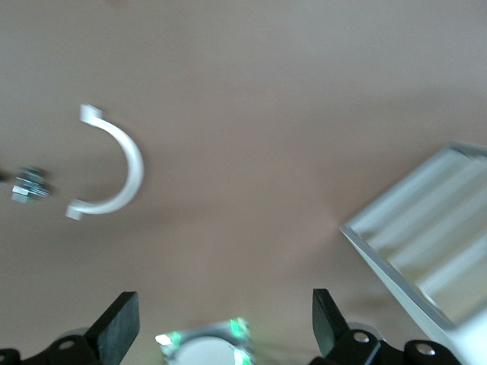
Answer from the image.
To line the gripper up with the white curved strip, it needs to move 27.8 centimetres to the left.
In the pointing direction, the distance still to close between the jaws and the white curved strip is 34.1 centimetres.
